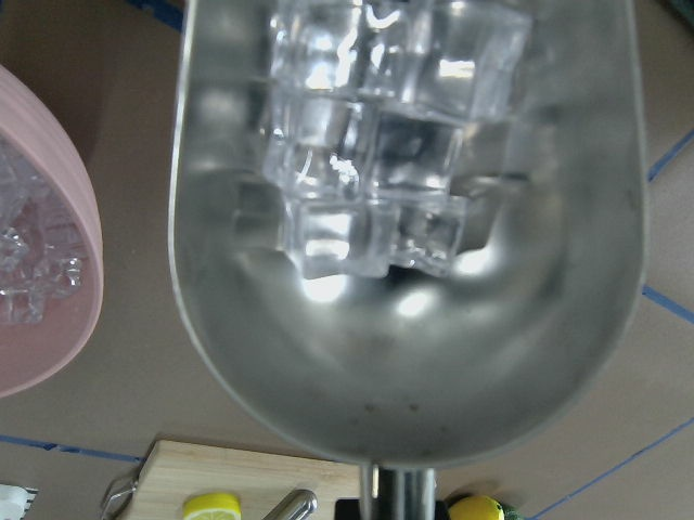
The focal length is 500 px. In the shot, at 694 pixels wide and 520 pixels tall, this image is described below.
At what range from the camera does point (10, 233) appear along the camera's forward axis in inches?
9.42

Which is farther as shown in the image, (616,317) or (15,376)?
(15,376)

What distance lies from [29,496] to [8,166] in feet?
1.397

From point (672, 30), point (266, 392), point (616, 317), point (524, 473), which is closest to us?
point (266, 392)

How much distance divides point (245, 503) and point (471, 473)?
0.913 feet

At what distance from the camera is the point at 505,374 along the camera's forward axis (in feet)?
0.564

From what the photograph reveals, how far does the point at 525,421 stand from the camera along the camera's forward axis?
15.3cm

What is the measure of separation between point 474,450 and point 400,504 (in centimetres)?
2.9

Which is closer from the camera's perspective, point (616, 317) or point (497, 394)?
point (497, 394)

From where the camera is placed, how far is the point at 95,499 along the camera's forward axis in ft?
1.705

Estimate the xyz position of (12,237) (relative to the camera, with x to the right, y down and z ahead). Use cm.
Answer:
(-16.2, -1.0, 24.1)

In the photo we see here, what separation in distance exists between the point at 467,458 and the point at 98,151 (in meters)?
0.256

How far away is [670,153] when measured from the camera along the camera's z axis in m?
0.354

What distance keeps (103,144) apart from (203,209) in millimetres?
142

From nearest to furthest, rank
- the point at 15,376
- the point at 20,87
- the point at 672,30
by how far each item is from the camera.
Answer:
the point at 20,87
the point at 15,376
the point at 672,30

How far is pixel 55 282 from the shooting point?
0.879 ft

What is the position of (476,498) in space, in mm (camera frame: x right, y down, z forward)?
(168, 316, 657)

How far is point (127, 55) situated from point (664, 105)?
32.7 centimetres

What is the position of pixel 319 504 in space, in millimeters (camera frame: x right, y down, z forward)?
(-33, 282, 574)

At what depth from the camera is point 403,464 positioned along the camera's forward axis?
5.09 inches

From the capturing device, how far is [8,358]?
277mm

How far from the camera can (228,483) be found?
0.514m

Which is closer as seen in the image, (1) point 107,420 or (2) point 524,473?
(1) point 107,420
